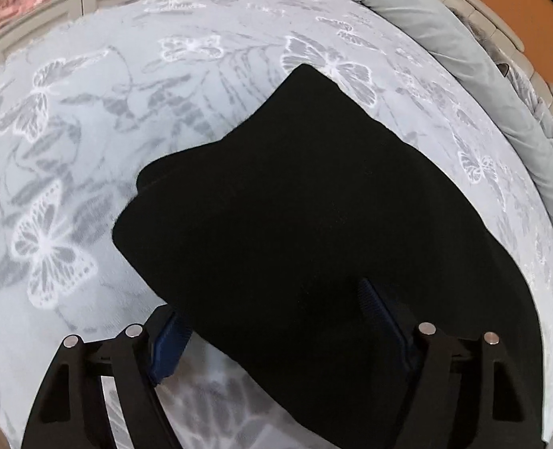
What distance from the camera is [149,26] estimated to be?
190 mm

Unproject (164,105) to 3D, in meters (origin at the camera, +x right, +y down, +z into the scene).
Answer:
(-0.081, -0.085, 0.149)

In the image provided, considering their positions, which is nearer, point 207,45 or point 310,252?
point 310,252

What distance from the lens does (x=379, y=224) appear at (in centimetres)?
12.7

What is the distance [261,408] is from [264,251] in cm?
8.1

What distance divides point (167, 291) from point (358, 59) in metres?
0.355

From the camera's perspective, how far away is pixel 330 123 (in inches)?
5.42

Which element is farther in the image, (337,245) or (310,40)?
(310,40)

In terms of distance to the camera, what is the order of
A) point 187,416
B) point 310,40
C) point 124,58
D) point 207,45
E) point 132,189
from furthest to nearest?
point 310,40 > point 207,45 > point 124,58 > point 132,189 > point 187,416

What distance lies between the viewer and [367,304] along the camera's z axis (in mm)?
100

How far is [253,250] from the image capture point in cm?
10.1

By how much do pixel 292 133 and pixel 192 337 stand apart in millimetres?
119

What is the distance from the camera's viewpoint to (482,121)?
0.406 metres

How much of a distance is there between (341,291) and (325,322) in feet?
0.054

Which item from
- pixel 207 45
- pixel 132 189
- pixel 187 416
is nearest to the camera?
pixel 187 416

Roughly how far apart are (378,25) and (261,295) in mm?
710

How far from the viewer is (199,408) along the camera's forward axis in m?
0.090

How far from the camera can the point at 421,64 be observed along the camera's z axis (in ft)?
1.296

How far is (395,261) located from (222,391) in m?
0.112

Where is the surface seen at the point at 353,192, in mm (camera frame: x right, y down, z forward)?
(42, -17, 128)

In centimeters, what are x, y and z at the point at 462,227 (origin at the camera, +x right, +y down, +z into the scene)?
(13.8, 0.4, 14.4)

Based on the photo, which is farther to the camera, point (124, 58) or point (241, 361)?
point (124, 58)

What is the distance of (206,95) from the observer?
0.162 meters
